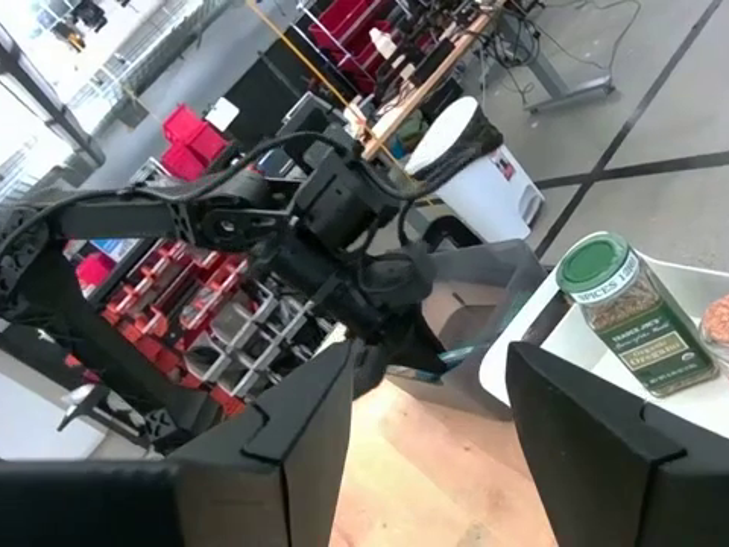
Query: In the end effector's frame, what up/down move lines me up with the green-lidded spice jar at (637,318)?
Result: down: 6.3 centimeters
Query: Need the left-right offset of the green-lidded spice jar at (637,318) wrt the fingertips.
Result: right: 13.4 centimeters
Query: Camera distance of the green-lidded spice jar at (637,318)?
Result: 27.6 centimeters
